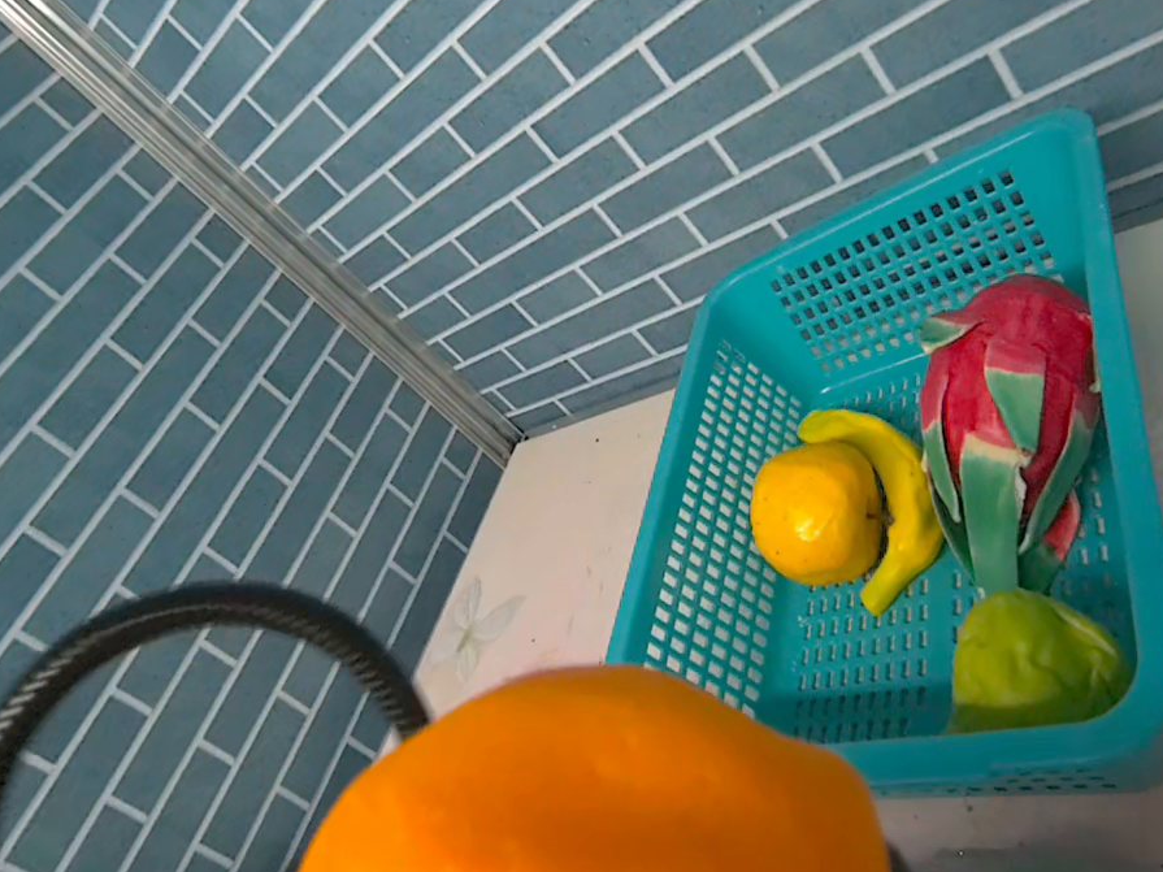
Q1. Moving the center of a region of interest from the green fruit @ (1038, 660) over to the round yellow fruit @ (812, 503), is the horizontal move to the right or left?
A1. left

Q2. In top-left-origin pixel coordinates, would checking whether the y of the round yellow fruit @ (812, 503) is below the y of the green fruit @ (1038, 660) numerically return true?
A2. yes

Q3. Using clock directions with 12 straight ahead, is the round yellow fruit @ (812, 503) nearer 3 o'clock or 9 o'clock for someone in front of the camera facing it?
A3. 9 o'clock

